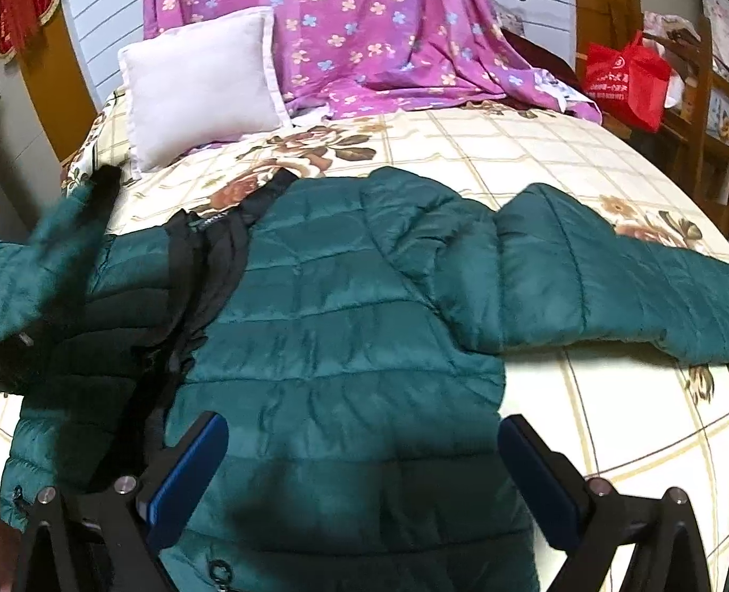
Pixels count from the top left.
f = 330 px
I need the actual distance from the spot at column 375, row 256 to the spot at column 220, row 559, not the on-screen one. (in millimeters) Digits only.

212

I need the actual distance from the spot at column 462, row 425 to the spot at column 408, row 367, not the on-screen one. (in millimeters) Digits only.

45

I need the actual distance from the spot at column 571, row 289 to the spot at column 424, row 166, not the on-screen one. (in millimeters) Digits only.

286

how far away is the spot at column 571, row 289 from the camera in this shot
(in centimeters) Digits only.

14.5

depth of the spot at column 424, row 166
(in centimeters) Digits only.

38.1

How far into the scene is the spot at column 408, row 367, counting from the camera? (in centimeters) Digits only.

17.4

